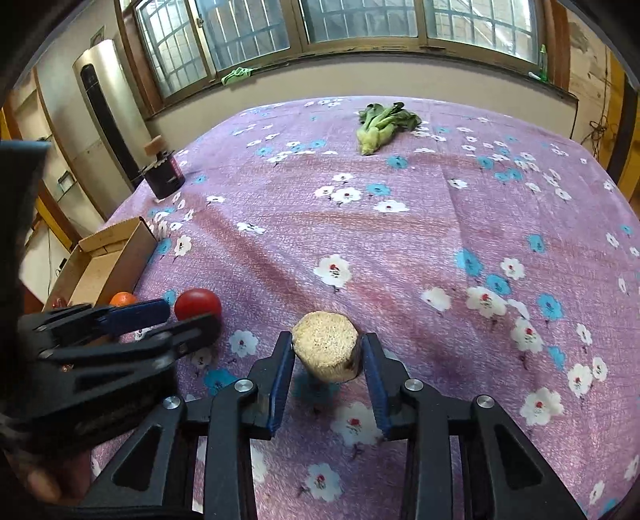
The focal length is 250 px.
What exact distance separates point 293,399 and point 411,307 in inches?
3.27

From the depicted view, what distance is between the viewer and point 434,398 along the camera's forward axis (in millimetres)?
69

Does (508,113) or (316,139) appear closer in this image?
(316,139)

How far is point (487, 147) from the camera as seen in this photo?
0.251 metres

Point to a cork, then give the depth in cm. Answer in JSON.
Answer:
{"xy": [326, 345], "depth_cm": 10.9}

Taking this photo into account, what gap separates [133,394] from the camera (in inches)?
2.17

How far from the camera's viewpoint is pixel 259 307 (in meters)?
0.157

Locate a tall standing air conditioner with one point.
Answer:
(108, 104)

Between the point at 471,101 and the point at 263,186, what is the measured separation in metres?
1.106

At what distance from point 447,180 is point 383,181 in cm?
6.7

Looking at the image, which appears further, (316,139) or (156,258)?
(316,139)

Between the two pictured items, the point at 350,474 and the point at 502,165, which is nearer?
the point at 350,474

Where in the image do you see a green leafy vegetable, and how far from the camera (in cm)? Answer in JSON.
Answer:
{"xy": [380, 122], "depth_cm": 26.6}

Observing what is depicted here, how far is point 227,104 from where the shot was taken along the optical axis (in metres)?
1.144

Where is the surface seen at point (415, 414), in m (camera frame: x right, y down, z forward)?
(0.029, 0.045, 0.067)

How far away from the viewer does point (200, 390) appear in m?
0.127

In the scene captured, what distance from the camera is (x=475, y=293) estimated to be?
0.124 m

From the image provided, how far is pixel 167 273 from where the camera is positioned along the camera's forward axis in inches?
7.73

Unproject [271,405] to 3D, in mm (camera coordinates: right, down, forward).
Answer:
(-18, 43, 73)

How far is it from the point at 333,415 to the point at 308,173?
0.232m
